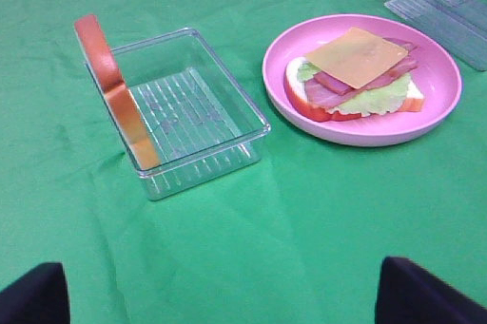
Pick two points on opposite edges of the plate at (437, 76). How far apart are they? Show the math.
Real span ≈ 20.8 cm
Edge pixels: (263, 80), (460, 80)
Apparent span = 460 - 263 = 197 px
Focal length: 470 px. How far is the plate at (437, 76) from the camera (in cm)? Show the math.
Depth = focal length · real span / apparent span = 470 · 20.8 / 197 = 49.6 cm
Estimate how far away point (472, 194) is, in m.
0.441
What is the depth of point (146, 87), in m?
0.555
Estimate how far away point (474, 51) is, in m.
0.556
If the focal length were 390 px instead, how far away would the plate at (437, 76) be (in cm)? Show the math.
Depth = focal length · real span / apparent span = 390 · 20.8 / 197 = 41.2 cm
